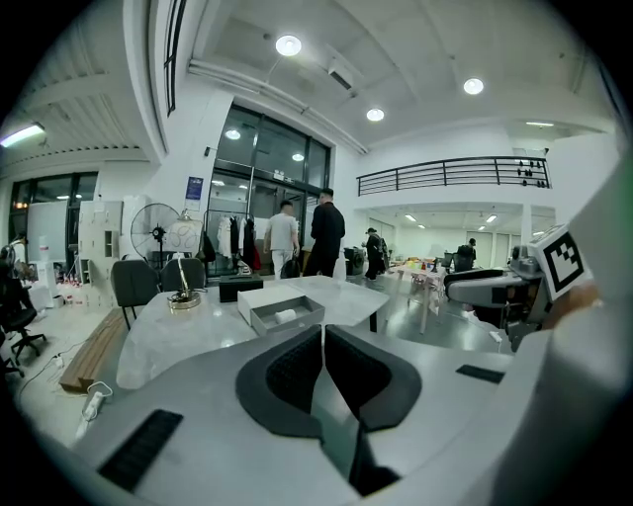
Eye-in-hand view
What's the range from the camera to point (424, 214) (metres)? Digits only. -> 5.09
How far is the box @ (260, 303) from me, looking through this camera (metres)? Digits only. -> 0.47
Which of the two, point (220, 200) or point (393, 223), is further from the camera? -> point (393, 223)
